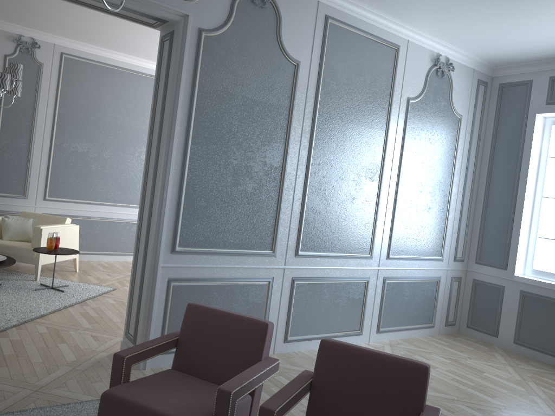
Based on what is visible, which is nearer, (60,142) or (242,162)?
(242,162)

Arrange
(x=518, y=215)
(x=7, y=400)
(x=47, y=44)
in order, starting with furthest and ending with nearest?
(x=47, y=44) → (x=518, y=215) → (x=7, y=400)

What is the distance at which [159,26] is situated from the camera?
3074 millimetres

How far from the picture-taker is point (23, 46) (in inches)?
223

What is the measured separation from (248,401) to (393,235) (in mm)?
2550

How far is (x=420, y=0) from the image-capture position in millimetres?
3542

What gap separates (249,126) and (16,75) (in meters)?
2.42

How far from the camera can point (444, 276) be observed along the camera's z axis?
4762 millimetres

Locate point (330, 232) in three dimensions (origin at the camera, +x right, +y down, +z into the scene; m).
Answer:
(0.42, 0.26, 3.83)

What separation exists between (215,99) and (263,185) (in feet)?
2.27

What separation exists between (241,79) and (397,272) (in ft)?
7.44

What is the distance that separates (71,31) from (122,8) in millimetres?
3162

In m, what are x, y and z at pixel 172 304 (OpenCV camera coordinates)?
(-0.68, 0.68, 3.10)

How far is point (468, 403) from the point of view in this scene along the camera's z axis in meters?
3.14

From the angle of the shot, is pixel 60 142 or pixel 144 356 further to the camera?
pixel 60 142

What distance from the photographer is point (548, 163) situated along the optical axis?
4595 mm

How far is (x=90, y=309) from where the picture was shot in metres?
4.16

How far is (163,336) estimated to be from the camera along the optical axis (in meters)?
2.28

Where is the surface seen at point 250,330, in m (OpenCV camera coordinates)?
(-0.12, 0.59, 2.18)

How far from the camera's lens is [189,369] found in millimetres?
2243

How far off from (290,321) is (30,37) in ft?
15.2

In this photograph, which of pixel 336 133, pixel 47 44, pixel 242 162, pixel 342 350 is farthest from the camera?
pixel 47 44

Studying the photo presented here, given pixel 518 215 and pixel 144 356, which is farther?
pixel 518 215
